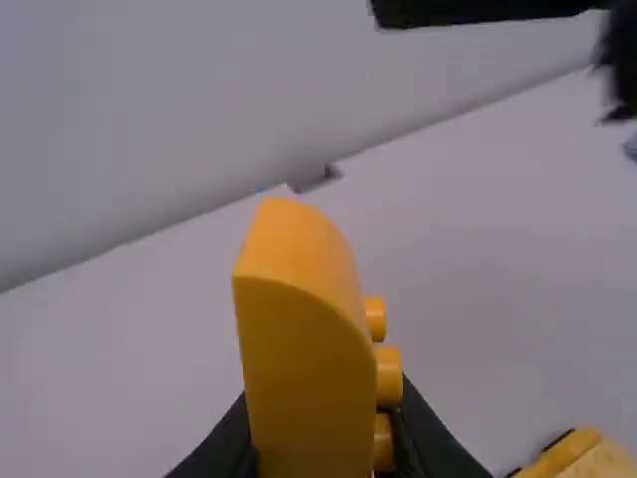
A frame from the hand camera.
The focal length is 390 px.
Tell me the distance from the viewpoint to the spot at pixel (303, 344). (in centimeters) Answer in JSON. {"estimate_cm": 6.1}
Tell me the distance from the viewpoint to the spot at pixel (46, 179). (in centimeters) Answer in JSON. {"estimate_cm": 36.0}
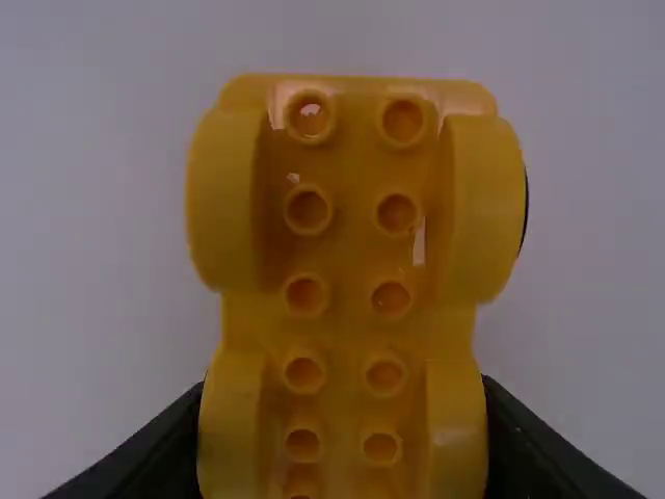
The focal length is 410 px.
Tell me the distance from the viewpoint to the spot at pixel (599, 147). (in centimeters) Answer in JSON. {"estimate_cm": 12.2}
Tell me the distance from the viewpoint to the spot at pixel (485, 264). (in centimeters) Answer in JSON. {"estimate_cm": 6.8}
